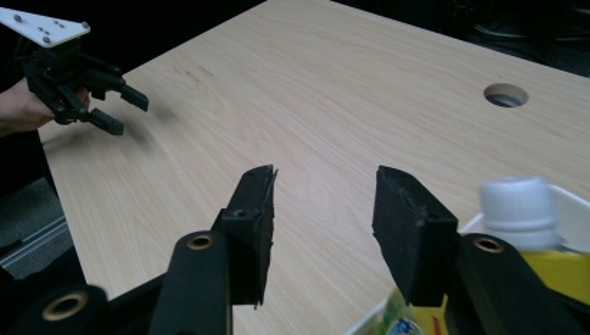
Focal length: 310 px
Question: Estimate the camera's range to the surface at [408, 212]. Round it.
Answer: Somewhere near 8 centimeters.

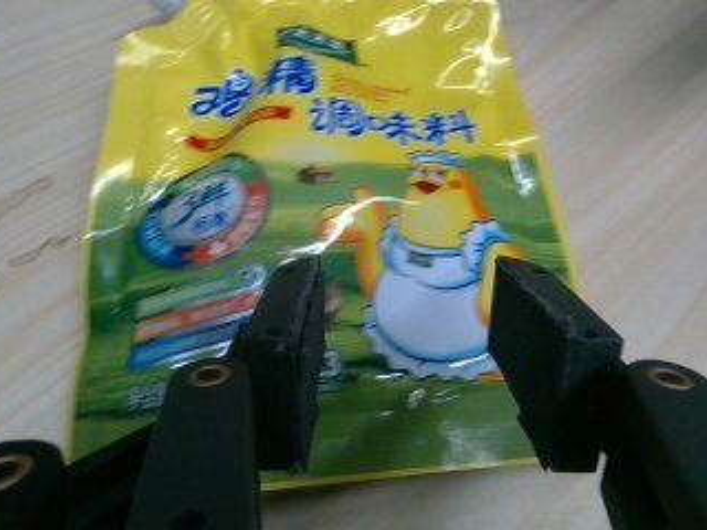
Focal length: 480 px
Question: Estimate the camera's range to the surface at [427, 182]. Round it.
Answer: Somewhere near 15 centimeters.

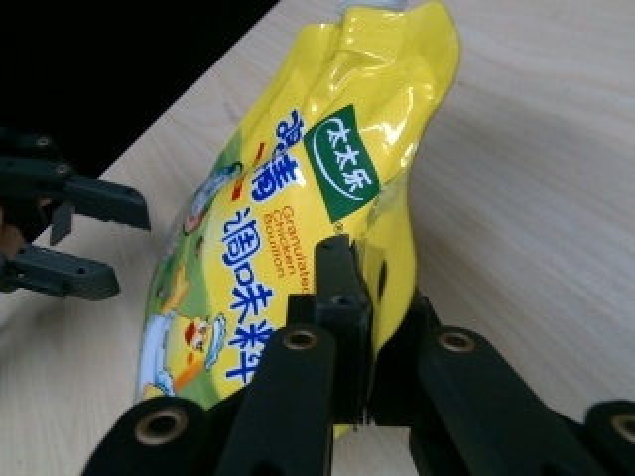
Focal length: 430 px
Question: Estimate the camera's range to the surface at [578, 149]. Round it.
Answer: Somewhere near 17 centimeters.

